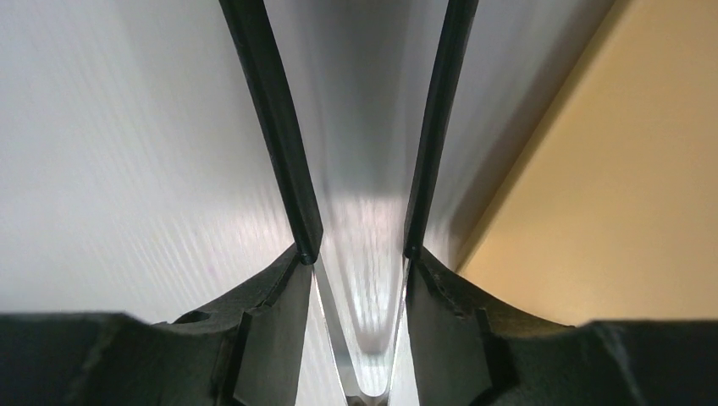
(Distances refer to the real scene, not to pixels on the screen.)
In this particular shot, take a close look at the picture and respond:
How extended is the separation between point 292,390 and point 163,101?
103mm

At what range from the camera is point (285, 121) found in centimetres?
11.4

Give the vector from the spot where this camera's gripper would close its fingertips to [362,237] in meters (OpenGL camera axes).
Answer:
(0.002, 0.003, -0.002)

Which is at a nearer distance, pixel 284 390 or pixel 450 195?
pixel 284 390

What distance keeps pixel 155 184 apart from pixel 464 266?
0.128 meters

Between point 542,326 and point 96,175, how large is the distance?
0.524 feet

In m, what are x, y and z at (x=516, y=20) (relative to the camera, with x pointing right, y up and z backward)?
(0.045, 0.054, -0.106)

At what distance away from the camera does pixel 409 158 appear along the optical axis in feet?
0.432

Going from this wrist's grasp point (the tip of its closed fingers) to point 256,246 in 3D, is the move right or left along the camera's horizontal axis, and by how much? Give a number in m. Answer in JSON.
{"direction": "left", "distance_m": 0.044}

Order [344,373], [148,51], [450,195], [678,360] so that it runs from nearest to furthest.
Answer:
[678,360], [148,51], [450,195], [344,373]

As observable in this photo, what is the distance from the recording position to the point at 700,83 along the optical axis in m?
0.112

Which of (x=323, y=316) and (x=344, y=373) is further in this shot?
(x=344, y=373)

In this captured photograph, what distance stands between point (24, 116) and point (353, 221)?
0.125 meters

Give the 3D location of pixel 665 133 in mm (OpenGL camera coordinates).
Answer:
(101, 23, -121)

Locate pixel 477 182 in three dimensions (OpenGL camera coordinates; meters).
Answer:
(0.043, 0.008, -0.135)

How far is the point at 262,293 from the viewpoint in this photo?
3.46 inches

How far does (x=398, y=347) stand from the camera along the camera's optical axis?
187mm

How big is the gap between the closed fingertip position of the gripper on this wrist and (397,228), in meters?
0.017

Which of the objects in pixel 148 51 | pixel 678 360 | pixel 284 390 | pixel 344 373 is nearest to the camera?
pixel 678 360

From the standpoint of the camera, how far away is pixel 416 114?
0.404 ft

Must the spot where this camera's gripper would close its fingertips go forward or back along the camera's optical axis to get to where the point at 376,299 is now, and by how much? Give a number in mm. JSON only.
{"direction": "forward", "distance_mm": 19}

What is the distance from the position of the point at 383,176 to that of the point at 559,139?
0.061m

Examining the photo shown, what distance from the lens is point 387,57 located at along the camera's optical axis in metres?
0.114

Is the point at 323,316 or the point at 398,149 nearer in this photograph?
the point at 398,149

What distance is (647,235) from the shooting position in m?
0.143

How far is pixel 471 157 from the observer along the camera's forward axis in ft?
0.428

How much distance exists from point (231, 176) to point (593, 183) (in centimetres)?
13.4
